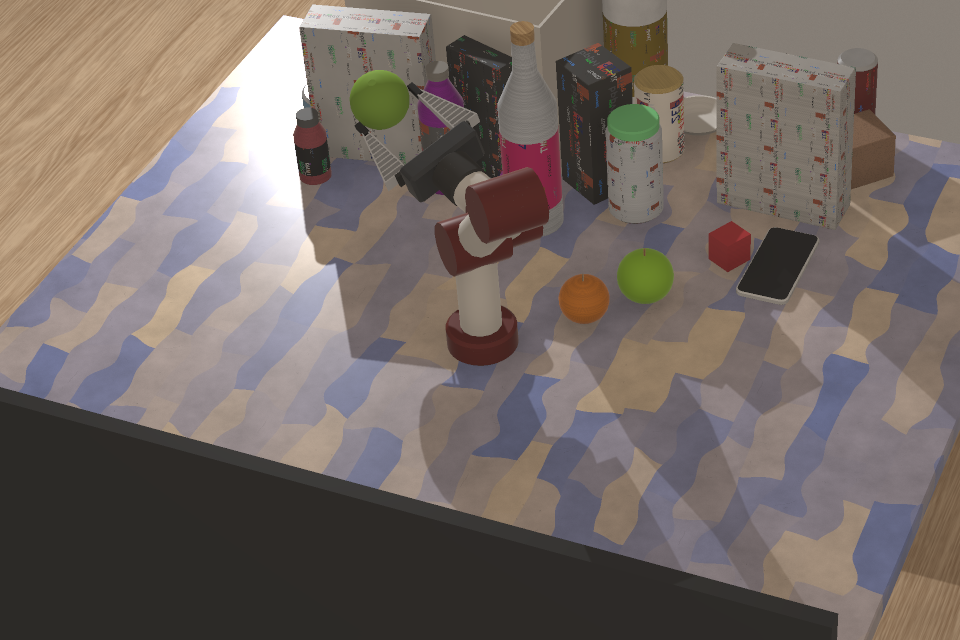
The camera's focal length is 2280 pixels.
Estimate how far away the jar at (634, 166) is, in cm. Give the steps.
Real size ≈ 15.8 cm
Endpoints: (633, 104), (636, 223)
Apparent size = sqrt((636 - 633)^2 + (223 - 104)^2) = 119 px
Distance = focal length * real size / apparent size = 2280 * 15.8 / 119 = 302.7 cm
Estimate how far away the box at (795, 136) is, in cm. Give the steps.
Real size ≈ 17.3 cm
Endpoints: (717, 133), (852, 139)
Apparent size = sqrt((852 - 717)^2 + (139 - 133)^2) = 135 px
Distance = focal length * real size / apparent size = 2280 * 17.3 / 135 = 292.2 cm
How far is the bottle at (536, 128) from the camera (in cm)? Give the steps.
Real size ≈ 7.4 cm
Endpoints: (499, 131), (557, 127)
Apparent size = sqrt((557 - 499)^2 + (131 - 127)^2) = 58 px
Distance = focal length * real size / apparent size = 2280 * 7.4 / 58 = 290.9 cm
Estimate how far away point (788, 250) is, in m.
2.93
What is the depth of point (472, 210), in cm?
257.0
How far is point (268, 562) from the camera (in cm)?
249.9
